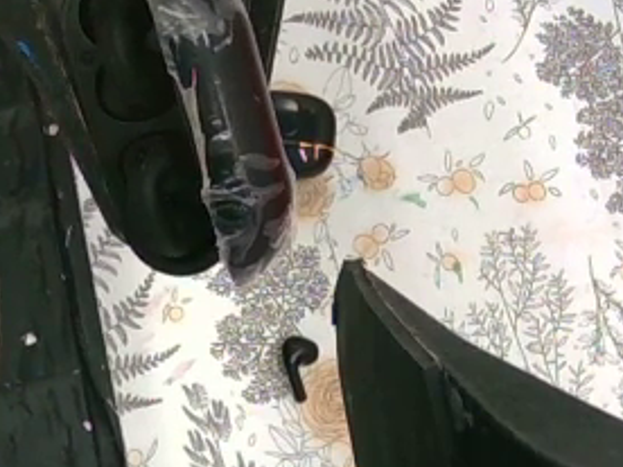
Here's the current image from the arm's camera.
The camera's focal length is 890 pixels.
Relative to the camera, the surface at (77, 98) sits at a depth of 0.176 metres.
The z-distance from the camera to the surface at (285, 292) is 0.454 metres.
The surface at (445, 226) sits 0.466 metres from the camera.
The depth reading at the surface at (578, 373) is 0.458 metres.
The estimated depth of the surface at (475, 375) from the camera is 0.100 metres.
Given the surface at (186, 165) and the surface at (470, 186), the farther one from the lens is the surface at (470, 186).
